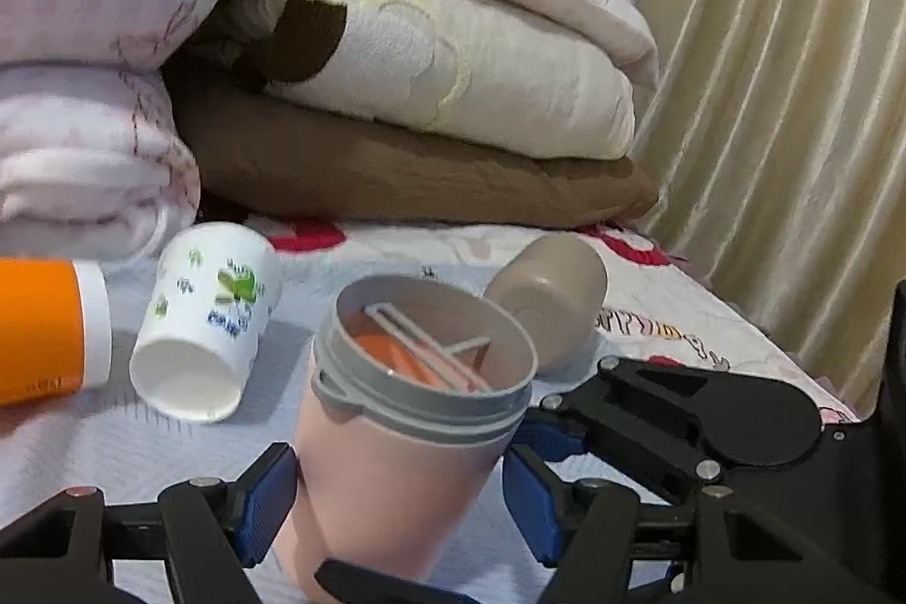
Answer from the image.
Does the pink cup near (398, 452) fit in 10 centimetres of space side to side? Yes
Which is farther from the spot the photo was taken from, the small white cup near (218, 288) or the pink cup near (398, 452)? The small white cup
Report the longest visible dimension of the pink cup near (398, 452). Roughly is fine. 9 centimetres
